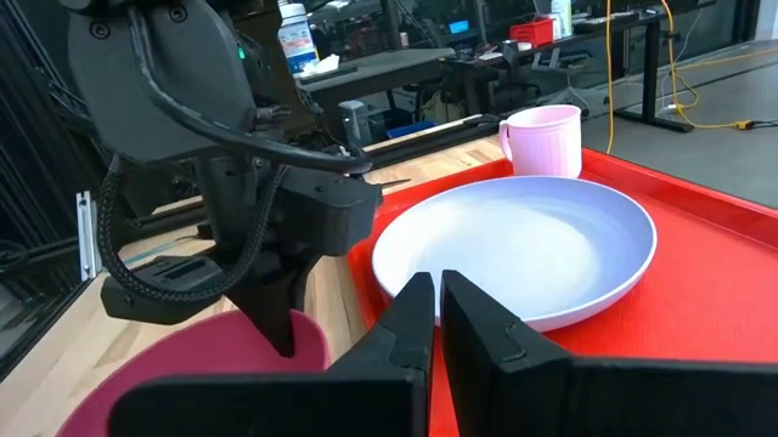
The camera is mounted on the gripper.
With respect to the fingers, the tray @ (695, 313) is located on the right.
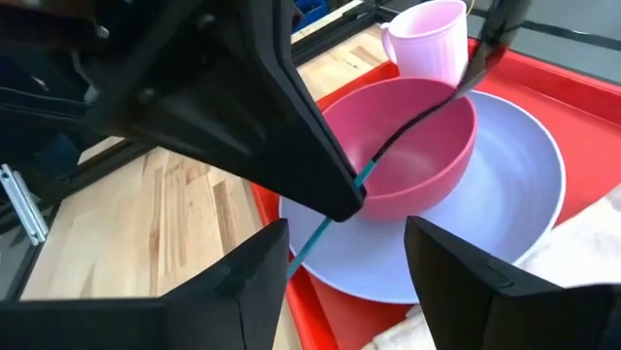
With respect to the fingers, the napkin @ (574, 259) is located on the right.
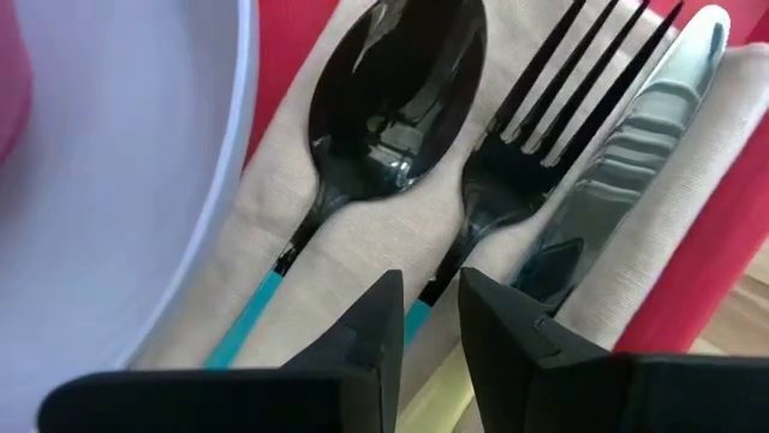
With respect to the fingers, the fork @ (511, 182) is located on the right.
